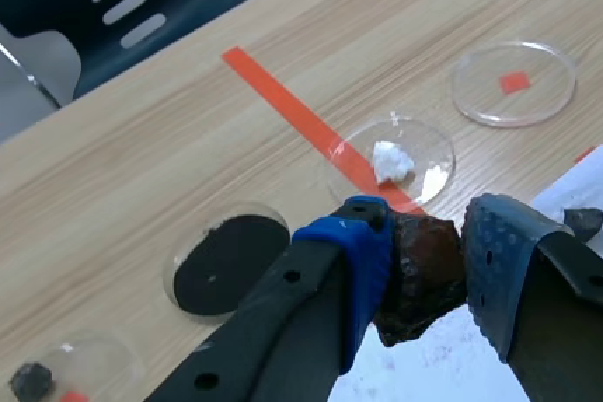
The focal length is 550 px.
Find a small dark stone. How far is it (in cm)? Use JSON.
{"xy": [31, 380], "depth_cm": 32.7}
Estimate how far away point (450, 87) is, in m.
0.43
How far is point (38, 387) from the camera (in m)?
0.33
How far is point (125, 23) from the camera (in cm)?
110.1
